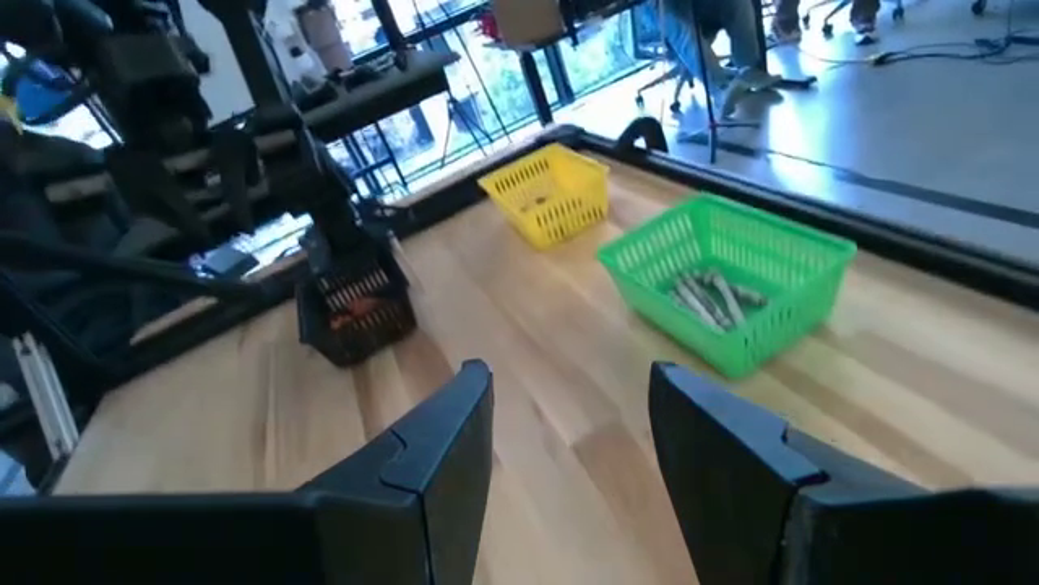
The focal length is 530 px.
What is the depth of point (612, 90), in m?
3.706
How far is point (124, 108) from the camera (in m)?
0.361
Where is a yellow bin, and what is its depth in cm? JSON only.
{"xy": [549, 176], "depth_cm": 68.4}
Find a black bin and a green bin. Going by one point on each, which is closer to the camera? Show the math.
Black bin: pixel (336, 299), depth: about 61.7 cm
Green bin: pixel (773, 257), depth: about 39.2 cm
Depths: 39.2 < 61.7
Answer: green bin
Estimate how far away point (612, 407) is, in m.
0.366
